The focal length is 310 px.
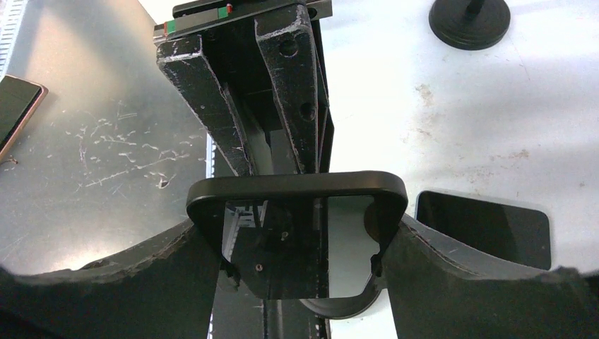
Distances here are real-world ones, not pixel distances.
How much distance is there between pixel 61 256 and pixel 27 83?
279 mm

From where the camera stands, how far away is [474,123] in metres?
0.401

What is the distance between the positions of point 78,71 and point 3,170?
0.582 ft

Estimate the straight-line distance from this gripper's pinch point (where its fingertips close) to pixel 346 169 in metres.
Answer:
0.250

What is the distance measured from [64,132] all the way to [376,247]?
1.626 ft

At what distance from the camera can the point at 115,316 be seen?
61 millimetres

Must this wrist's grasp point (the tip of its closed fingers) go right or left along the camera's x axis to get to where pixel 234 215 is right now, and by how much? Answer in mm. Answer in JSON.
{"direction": "left", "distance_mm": 23}

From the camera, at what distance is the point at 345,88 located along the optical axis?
43.3 cm

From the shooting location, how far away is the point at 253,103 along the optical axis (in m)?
0.163

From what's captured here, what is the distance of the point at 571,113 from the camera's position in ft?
1.298

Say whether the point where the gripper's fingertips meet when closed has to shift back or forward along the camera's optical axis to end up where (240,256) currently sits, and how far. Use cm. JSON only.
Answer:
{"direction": "back", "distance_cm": 2.2}

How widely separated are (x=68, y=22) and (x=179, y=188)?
1.275 feet

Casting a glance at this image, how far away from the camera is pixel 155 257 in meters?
0.081

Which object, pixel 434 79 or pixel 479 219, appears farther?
pixel 434 79

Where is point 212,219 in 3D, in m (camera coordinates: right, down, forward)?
(-0.031, 0.017, 0.105)

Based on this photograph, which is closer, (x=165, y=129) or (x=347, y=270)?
(x=347, y=270)

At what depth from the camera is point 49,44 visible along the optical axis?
0.500 metres

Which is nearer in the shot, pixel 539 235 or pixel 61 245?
pixel 539 235

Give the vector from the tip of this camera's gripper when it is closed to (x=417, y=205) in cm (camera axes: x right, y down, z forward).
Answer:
(14.0, 2.5, 21.5)

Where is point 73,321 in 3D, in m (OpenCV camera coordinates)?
(-0.042, 0.028, 0.054)

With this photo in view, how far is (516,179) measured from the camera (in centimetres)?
37.1

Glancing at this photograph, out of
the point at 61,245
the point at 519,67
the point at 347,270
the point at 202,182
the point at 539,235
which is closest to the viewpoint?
the point at 202,182

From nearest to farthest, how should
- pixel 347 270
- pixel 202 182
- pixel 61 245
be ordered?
pixel 202 182 → pixel 347 270 → pixel 61 245

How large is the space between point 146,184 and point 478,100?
46.1 centimetres

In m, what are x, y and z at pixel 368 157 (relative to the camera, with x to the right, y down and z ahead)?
(0.086, -0.016, 0.395)

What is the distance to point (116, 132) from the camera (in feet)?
1.413

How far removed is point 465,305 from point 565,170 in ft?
1.382
